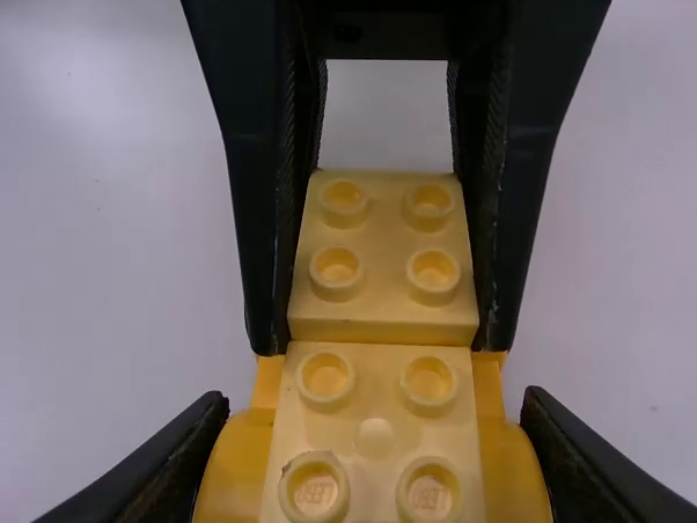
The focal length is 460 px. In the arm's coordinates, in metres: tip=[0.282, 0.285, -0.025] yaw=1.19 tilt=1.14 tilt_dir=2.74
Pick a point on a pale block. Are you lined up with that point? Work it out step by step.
Pale block: at (383, 252)
Going straight down, the gripper lands at: (375, 417)
Gap right in the image ≈ 0.000 m
Gap up in the image ≈ 0.018 m
Image right, in the arm's axes = (cos(yaw), sin(yaw)) = (cos(1.19), sin(1.19)) = (0.372, 0.928)
Image up, in the arm's axes = (-sin(yaw), cos(yaw)) = (-0.928, 0.372)
Move = gap right × image right + gap up × image up = 0.000 × (0.372, 0.928) + 0.018 × (-0.928, 0.372) = (-0.017, 0.007) m
New position = tip + move = (0.282, 0.285) + (-0.017, 0.007) = (0.265, 0.292) m
Distance to move = √((-0.017)² + 0.007²) = 0.018 m
Lined up (within 0.02 m)? 0.018 < 0.02, so yes
